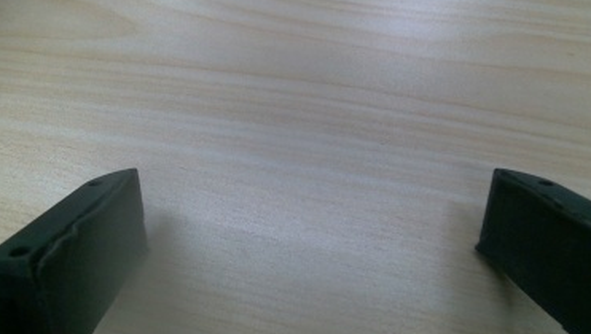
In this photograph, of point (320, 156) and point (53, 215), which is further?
point (320, 156)

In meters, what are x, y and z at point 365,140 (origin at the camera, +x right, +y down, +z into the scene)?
(0.024, -0.009, 0.118)

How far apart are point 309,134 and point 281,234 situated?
0.035 meters

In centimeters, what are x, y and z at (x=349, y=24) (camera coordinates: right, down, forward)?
(2.2, -5.8, 14.0)

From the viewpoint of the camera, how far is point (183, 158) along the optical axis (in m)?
0.114

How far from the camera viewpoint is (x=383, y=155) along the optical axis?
118 mm

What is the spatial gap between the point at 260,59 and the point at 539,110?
4.04 inches

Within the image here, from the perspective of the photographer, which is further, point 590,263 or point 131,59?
point 131,59

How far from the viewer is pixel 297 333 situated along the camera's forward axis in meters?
0.095

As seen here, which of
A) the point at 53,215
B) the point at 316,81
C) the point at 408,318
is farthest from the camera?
the point at 316,81

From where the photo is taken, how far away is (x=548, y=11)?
14.7 cm

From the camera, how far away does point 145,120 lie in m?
0.120

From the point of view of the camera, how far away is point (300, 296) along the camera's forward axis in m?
0.099

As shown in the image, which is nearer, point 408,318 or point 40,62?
point 408,318

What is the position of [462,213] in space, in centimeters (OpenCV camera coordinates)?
(5.2, 1.5, 11.1)

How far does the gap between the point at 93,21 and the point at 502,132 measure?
0.539 ft

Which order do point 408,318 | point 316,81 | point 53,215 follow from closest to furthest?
1. point 53,215
2. point 408,318
3. point 316,81

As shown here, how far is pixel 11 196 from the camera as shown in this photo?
0.350 feet

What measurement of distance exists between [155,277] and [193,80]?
71 millimetres

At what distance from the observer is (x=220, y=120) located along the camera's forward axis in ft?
0.393

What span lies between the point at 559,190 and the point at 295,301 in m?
0.069

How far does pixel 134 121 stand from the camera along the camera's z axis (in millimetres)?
120

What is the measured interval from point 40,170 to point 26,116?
2.4cm
